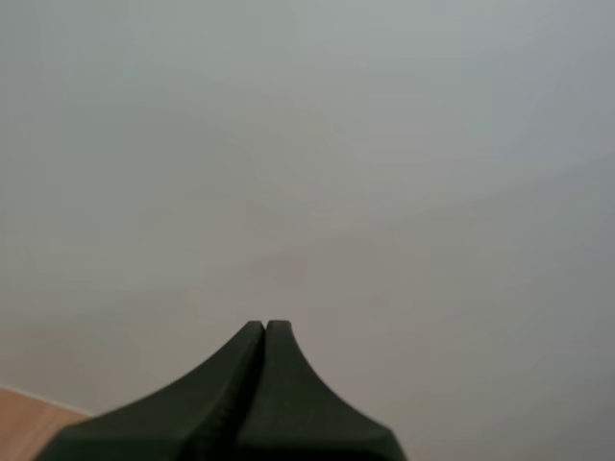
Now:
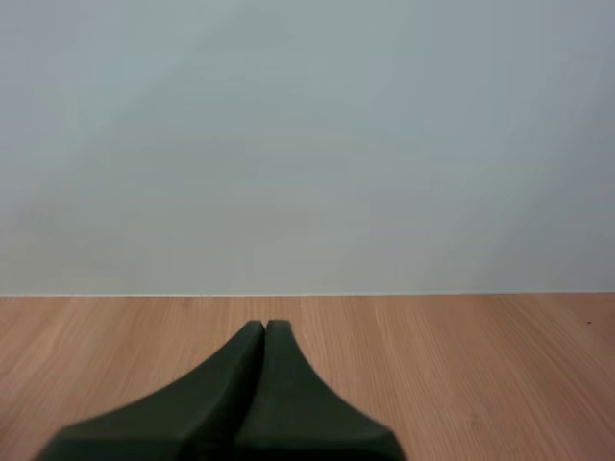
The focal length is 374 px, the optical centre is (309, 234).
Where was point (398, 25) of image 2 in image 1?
[425, 307]
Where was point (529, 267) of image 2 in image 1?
out of view
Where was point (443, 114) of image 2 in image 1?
[445, 381]
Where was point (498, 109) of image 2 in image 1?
[498, 391]
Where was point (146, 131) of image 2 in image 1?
[168, 310]
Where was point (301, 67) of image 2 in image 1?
[325, 310]
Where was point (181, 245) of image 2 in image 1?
hidden
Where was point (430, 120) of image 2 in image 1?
[431, 381]
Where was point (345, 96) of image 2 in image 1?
[358, 342]
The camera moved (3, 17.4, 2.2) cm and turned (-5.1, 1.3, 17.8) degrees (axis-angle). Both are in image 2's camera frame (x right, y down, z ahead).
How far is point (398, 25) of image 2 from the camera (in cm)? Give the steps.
In image 1: (425, 307)
Lens distortion: small
Without the rotation = (425, 307) rotated by (5.1, -1.3, -17.8) degrees = (426, 236)
Shift in y = 236 - 25 = 211 px
Pixels from centre = 236 - 234 = 2 px
Depth = (focal length * move down - pixels from centre * move ahead) / shift = (374 * 17.4 - 2 * 2.2) / 211 = (6507.6 - 4.4) / 211 = 6503.2 / 211 = 30.8 cm
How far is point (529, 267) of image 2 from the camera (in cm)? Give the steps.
In image 1: out of view, so can't triangulate
Depth: about 44.3 cm
